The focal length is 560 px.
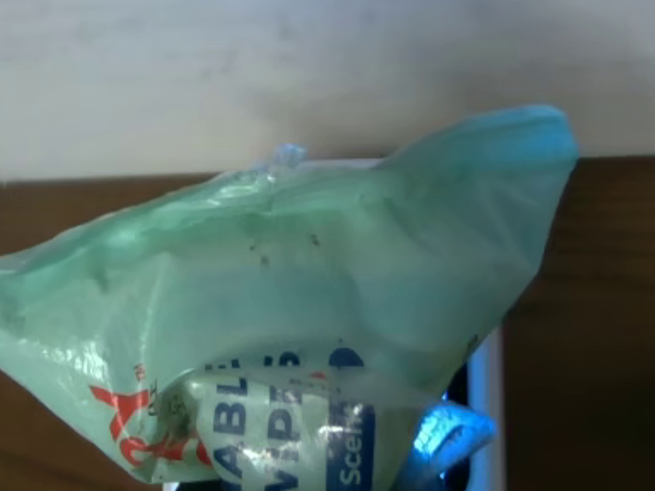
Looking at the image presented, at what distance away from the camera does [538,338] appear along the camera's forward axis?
0.710 ft

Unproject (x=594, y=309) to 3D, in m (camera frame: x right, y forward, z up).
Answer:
(0.102, 0.219, -0.025)

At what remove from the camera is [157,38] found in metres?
0.197

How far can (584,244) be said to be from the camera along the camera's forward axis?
0.231 m

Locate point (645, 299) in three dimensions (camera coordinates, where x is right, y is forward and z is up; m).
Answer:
(0.121, 0.217, -0.021)

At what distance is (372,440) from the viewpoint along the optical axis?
0.216 ft

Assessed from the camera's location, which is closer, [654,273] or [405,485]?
[405,485]

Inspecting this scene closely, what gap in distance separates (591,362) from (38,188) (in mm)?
277

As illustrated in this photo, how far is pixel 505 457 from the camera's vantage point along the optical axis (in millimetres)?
199

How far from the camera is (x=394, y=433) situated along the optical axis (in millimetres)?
67

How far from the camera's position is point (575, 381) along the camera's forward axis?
207 mm

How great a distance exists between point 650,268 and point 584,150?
5.5cm

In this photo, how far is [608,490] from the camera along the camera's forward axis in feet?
0.621

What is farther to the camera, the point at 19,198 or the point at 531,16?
the point at 19,198

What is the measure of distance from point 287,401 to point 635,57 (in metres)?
0.186

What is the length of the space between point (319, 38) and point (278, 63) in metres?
0.020

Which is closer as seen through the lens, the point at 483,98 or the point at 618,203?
the point at 483,98

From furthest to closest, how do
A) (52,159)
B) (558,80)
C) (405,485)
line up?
(52,159), (558,80), (405,485)

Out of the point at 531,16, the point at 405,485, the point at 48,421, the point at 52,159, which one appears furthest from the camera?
the point at 52,159

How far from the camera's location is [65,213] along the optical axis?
0.922ft

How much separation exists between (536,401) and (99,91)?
0.209m

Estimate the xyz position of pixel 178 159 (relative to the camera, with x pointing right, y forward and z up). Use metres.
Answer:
(-0.072, 0.261, 0.041)
